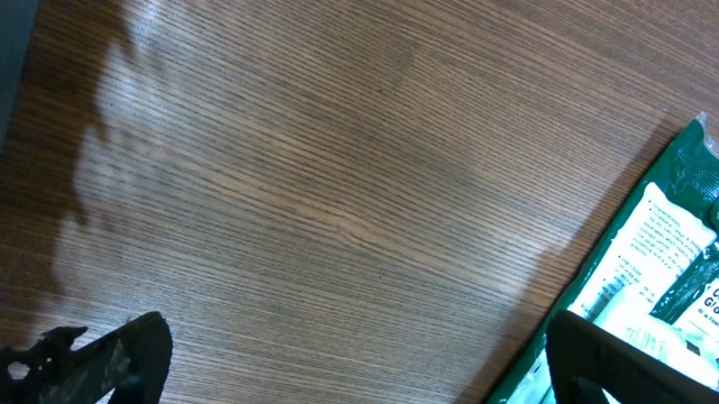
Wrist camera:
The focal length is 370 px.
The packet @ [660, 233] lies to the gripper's right.
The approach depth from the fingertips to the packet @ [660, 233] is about 10.2 cm.
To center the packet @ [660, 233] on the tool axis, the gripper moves 16.6 cm to the right and 3.1 cm down.
